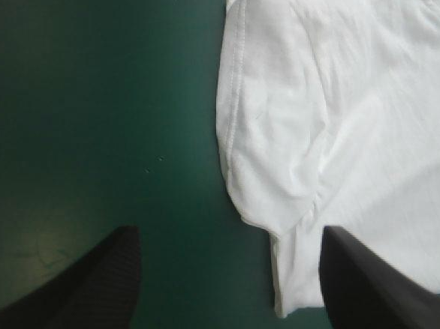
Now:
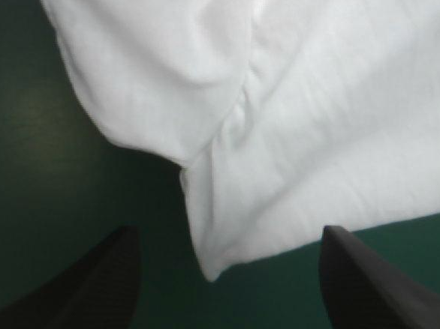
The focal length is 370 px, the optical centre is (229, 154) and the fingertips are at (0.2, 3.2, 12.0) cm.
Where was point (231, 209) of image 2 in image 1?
[301, 266]
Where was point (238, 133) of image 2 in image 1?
[309, 224]
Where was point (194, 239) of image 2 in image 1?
[280, 281]
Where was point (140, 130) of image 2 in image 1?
[262, 216]
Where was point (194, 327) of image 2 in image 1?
out of view
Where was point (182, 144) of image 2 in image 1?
[281, 226]
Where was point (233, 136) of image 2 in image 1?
[306, 224]
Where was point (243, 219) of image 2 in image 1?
[306, 274]
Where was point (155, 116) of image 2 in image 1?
[270, 210]
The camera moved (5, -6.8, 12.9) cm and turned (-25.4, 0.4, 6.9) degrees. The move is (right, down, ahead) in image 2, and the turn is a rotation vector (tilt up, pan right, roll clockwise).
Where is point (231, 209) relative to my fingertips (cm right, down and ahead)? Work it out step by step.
In image 1: (301, 266)
Lens distortion: small
Corrected for the turn = (301, 266) rotated by (25.4, -0.4, -6.9) degrees = (299, 90)
Parallax in y = 90 - 209 = -119 px
Pixels from centre = 90 - 154 = -64 px
Depth = (focal length * move down - pixels from centre * move ahead) / parallax = (370 * (-6.8) - (-64) * 12.9) / (-119) = (-2516 - (-825.6)) / (-119) = -1690.4 / (-119) = 14.2 cm
Right of the camera = (x - centre x) * depth / focal length = (231 - 229) * 14.2 / 370 = 0.1 cm
Down from the camera = (y - centre y) * depth / focal length = (209 - 154) * 14.2 / 370 = 2.1 cm
From the fingertips = (right, down, depth) - fingertips = (0.1, 2.1, 14.2) - (0.2, 3.2, 12.0) = (-0.1, -1.1, 2.2) cm
Would closing now pinch that exact spot? no
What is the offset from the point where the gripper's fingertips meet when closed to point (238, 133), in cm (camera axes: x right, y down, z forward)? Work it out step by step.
In image 1: (309, 224)
Lens distortion: small
Corrected for the turn = (309, 224) rotated by (25.4, -0.4, -6.9) degrees = (306, 47)
Parallax in y = 47 - 133 = -86 px
Pixels from centre = 47 - 154 = -107 px
Depth = (focal length * move down - pixels from centre * move ahead) / parallax = (370 * (-6.8) - (-107) * 12.9) / (-86) = (-2516 - (-1380.3)) / (-86) = -1135.7 / (-86) = 13.2 cm
Right of the camera = (x - centre x) * depth / focal length = (238 - 229) * 13.2 / 370 = 0.3 cm
Down from the camera = (y - centre y) * depth / focal length = (133 - 154) * 13.2 / 370 = -0.7 cm
From the fingertips = (right, down, depth) - fingertips = (0.3, -0.7, 13.2) - (0.2, 3.2, 12.0) = (0.1, -3.9, 1.2) cm
Would closing now pinch that exact spot? no
